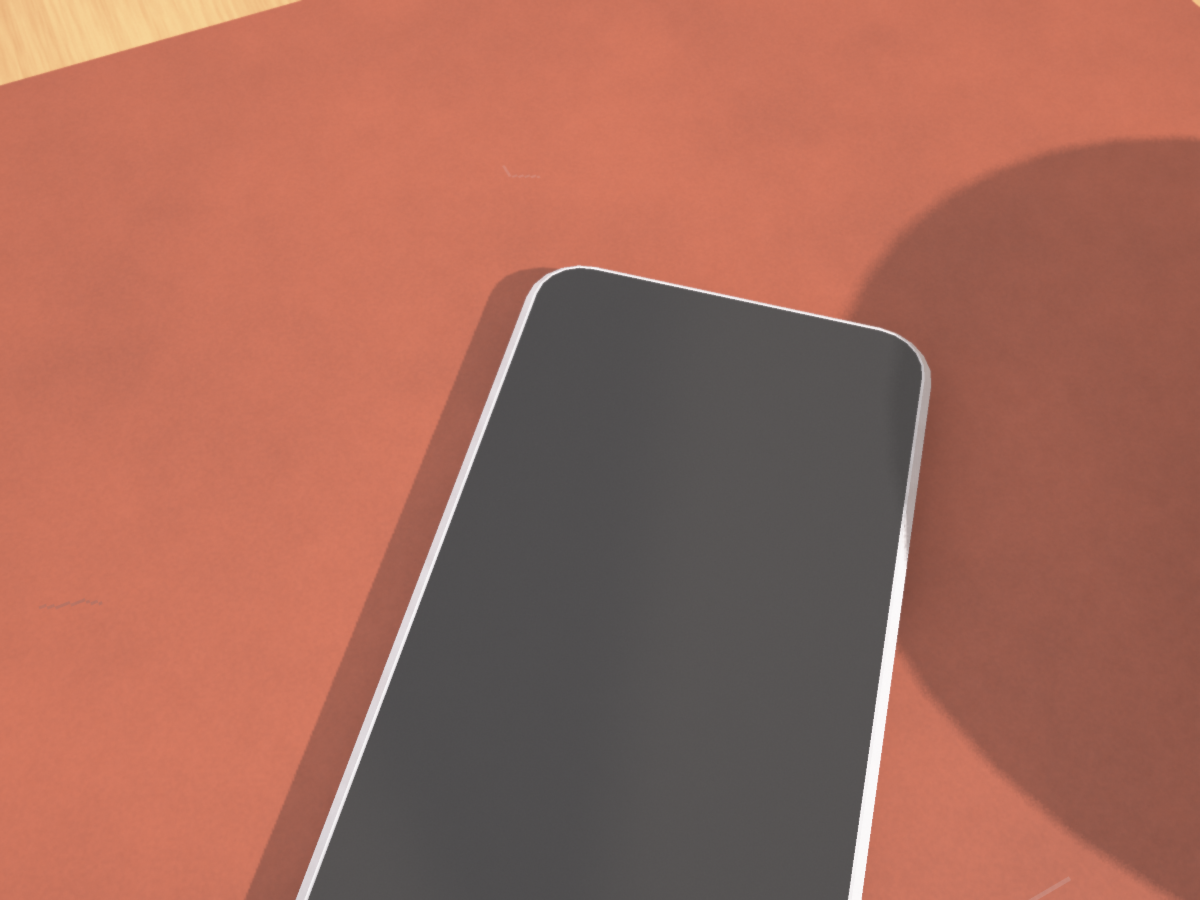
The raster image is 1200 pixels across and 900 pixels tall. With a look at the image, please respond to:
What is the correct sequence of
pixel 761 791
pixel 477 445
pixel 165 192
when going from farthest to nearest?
pixel 165 192
pixel 477 445
pixel 761 791

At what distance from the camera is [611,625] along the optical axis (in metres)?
0.18

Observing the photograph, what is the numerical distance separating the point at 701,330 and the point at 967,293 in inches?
2.18

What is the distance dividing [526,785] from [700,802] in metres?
0.02

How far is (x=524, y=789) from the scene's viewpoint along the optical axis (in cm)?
16.5

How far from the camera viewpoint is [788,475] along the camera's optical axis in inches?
7.61

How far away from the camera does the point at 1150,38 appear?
0.27 meters

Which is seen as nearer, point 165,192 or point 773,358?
point 773,358

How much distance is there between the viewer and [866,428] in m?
0.20

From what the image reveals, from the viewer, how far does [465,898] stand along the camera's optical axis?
0.515 ft

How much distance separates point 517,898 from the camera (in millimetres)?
157

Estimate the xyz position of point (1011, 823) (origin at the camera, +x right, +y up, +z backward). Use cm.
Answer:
(6.0, -5.4, -17.2)

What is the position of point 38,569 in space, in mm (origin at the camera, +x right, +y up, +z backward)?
(-90, -19, -190)

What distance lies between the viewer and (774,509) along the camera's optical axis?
0.19m

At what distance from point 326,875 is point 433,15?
0.19 m

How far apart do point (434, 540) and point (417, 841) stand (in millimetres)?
47

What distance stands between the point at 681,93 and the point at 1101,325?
98 millimetres

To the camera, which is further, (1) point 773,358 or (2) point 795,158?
(2) point 795,158

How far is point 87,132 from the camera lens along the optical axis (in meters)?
0.24

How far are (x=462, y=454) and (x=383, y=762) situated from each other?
5.7 cm

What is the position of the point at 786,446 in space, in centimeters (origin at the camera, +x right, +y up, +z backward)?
(3.1, 0.1, -19.6)

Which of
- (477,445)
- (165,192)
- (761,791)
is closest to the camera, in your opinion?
(761,791)
